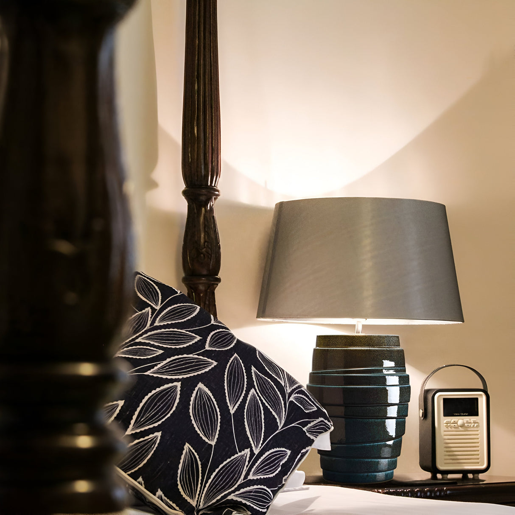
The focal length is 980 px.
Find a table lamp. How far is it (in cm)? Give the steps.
Location: (360, 292)
Opposite edges: (358, 197), (365, 481)
Size in pixels = sqrt((365 - 358)^2 + (481 - 197)^2) = 284 px
Actual size ≈ 54.9 cm
Distance from the camera = focal length * actual size / size in pixels = 980 * 54.9 / 284 = 189.4 cm
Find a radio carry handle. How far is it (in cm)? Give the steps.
Location: (436, 370)
Opposite edges: (418, 399), (475, 369)
Size in pixels = sqrt((475 - 418)^2 + (399 - 369)^2) = 64 px
Actual size ≈ 13.3 cm
Distance from the camera = focal length * actual size / size in pixels = 980 * 13.3 / 64 = 203.7 cm
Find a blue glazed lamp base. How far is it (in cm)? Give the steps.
Location: (361, 404)
Opposite edges: (358, 334), (365, 482)
Size in pixels = sqrt((365 - 358)^2 + (482 - 334)^2) = 148 px
Actual size ≈ 28.7 cm
Distance from the camera = focal length * actual size / size in pixels = 980 * 28.7 / 148 = 190.0 cm
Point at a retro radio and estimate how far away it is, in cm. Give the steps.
Location: (454, 428)
Opposite edges: (454, 365), (454, 473)
Size in pixels = 473 - 365 = 108 px
Actual size ≈ 22.0 cm
Distance from the camera = focal length * actual size / size in pixels = 980 * 22.0 / 108 = 199.6 cm
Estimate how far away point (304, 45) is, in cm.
219.3
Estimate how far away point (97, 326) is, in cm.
86.1
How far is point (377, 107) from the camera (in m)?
2.254
